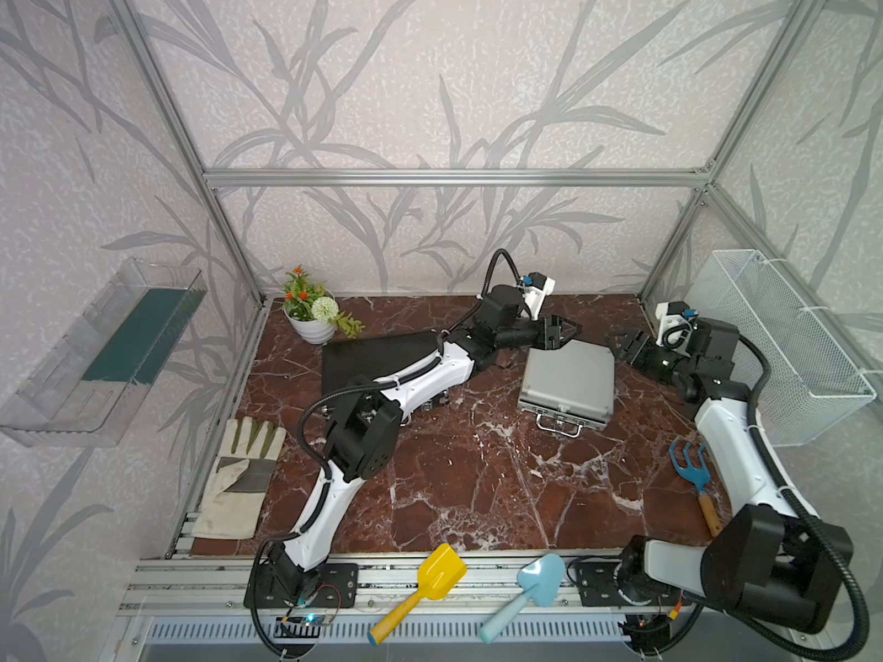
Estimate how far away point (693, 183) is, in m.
0.956
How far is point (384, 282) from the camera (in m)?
1.239
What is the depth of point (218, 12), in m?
0.733
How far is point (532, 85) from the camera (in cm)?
83.2
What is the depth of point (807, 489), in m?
0.740
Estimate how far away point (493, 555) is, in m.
0.797
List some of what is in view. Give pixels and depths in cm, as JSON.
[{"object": "yellow toy shovel", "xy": [439, 575], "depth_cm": 76.2}, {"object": "potted plant white pot", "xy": [312, 310], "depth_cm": 99.4}]
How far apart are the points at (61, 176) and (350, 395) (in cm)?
56.2
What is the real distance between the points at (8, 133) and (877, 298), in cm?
127.1
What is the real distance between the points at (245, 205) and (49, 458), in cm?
67.2
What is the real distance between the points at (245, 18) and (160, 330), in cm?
58.4
